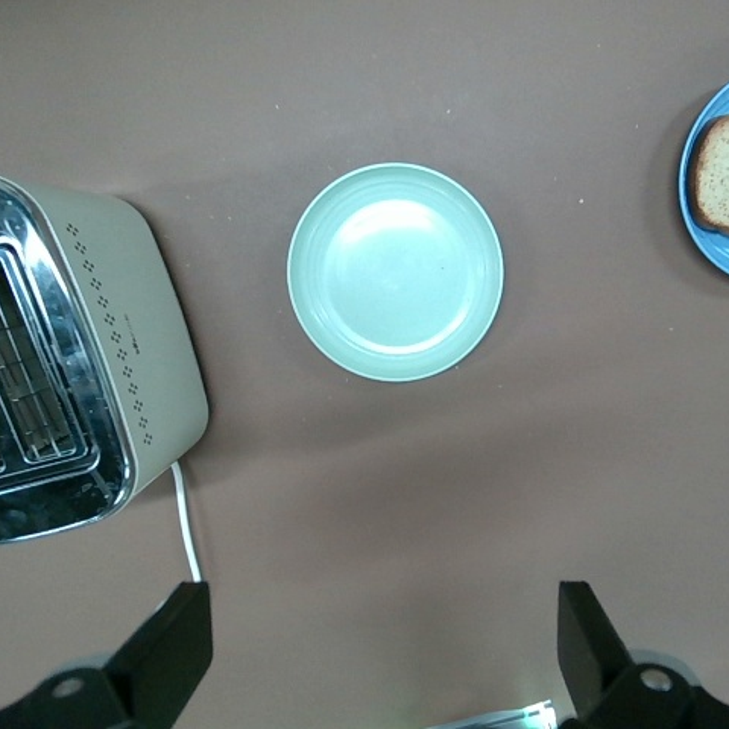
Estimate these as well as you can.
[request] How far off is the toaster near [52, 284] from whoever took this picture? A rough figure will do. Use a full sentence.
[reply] From the viewpoint of this photo, the toaster near [52, 284] is 38 centimetres away.
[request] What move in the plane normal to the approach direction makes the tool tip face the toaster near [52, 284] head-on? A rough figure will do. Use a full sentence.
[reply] In its own frame, the gripper should go toward the toaster near [52, 284] by 23 centimetres left and 10 centimetres up.
